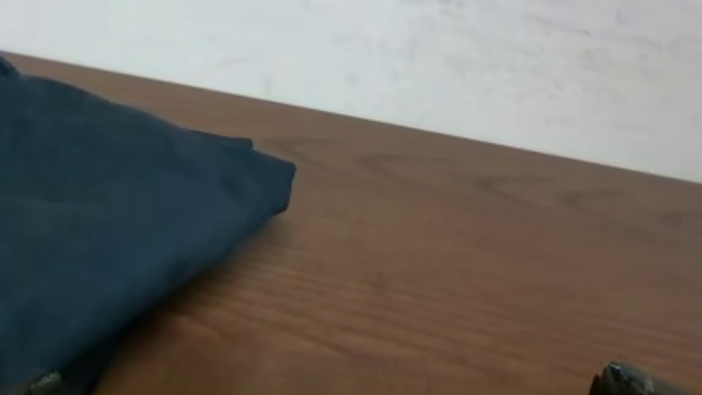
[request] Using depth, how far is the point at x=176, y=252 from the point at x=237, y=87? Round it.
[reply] Approximately 36 centimetres.
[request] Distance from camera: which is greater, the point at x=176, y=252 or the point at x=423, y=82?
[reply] My answer is the point at x=423, y=82.
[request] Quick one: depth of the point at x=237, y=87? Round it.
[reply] Roughly 60 centimetres.
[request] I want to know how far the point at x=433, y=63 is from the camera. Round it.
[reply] Somewhere near 59 centimetres.
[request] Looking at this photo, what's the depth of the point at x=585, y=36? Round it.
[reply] Its depth is about 57 centimetres.
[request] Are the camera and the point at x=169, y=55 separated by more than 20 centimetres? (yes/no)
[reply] yes
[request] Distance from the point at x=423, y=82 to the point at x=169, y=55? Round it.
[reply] Just about 27 centimetres.
